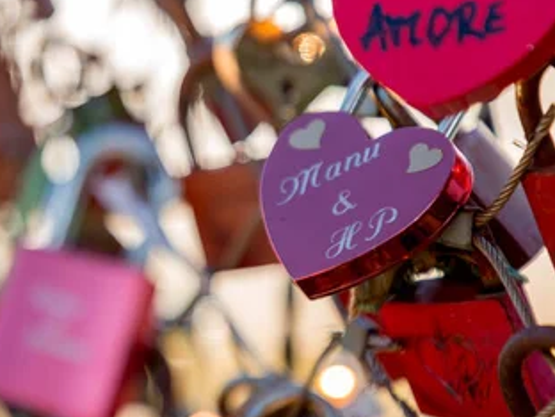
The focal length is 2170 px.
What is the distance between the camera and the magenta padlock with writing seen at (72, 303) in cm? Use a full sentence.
Seen from the camera, the magenta padlock with writing seen at (72, 303) lies at a depth of 57.7 centimeters.
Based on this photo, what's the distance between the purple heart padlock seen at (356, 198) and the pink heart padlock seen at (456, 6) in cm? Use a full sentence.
The purple heart padlock seen at (356, 198) and the pink heart padlock seen at (456, 6) sit about 3.9 centimeters from each other.
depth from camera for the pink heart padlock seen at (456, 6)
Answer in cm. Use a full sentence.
The z-distance from the camera to the pink heart padlock seen at (456, 6) is 39.4 centimeters.
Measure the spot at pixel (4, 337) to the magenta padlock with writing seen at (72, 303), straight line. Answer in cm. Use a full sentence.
The direct distance between the spot at pixel (4, 337) and the magenta padlock with writing seen at (72, 303) works out to 2.5 centimeters.
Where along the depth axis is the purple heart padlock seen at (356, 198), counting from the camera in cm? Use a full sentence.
From where the picture was taken, the purple heart padlock seen at (356, 198) is about 39.9 centimeters away.
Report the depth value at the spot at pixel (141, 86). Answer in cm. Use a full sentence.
In this image, the depth of the spot at pixel (141, 86) is roughly 67.0 centimeters.
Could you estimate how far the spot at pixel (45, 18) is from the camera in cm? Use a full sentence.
Relative to the camera, the spot at pixel (45, 18) sits at a depth of 71.3 centimeters.
